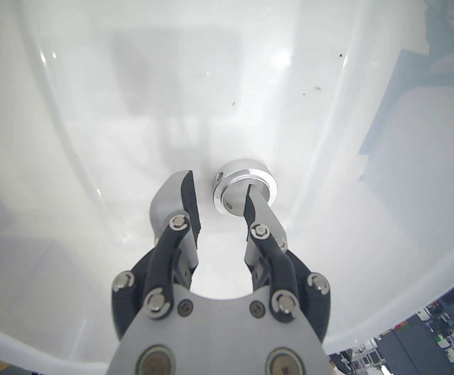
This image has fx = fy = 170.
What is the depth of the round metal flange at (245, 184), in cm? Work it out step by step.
Physical size ~ 4.6 cm
Edges: (213, 197), (272, 175)
Size in pixels = sqrt((272 - 213)**2 + (197 - 175)**2) = 63 px
Depth = focal length * physical size / size in pixels = 170 * 4.6 / 63 = 12.4 cm
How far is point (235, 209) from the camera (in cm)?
13.5
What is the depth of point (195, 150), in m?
0.12
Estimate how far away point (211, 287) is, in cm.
23.0
